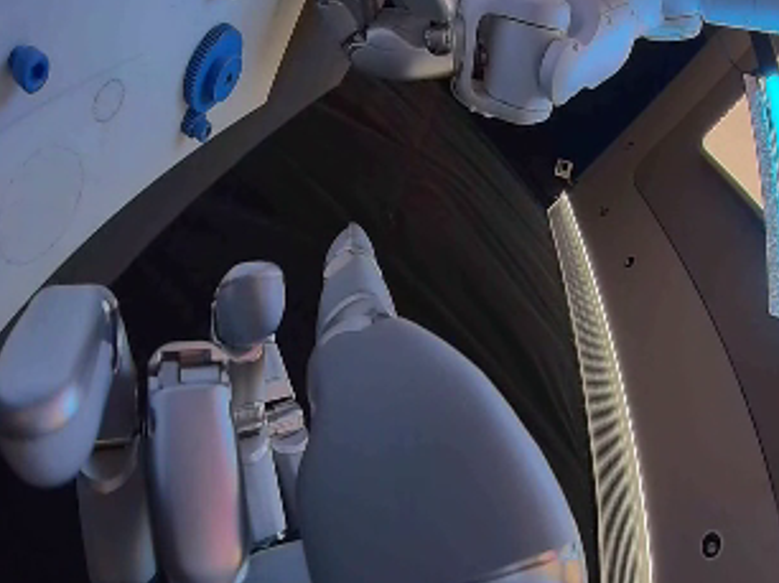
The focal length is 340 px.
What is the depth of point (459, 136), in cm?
211.6
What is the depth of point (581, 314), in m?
1.837
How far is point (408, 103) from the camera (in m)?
1.873
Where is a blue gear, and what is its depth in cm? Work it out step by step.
Pixel: (212, 70)
Opposite edges: (184, 129), (234, 28)
Size in pixels = sqrt((234 - 184)^2 + (129 - 28)^2) = 113 px
Real size: about 7.5 cm
Distance from the camera = focal length * real size / size in pixels = 340 * 7.5 / 113 = 22.6 cm
